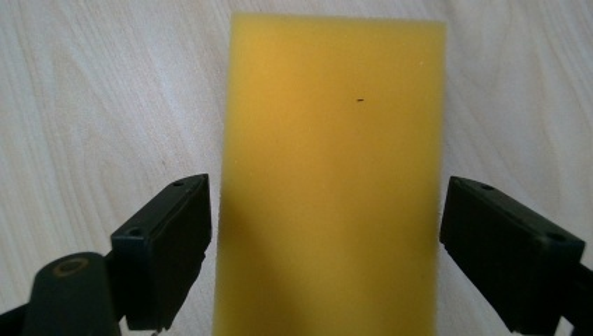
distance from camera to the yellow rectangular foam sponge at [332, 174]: 8 cm
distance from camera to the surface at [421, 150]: 8 cm
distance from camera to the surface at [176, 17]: 13 cm
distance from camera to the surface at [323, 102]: 8 cm
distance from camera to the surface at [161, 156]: 13 cm
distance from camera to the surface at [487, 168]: 13 cm
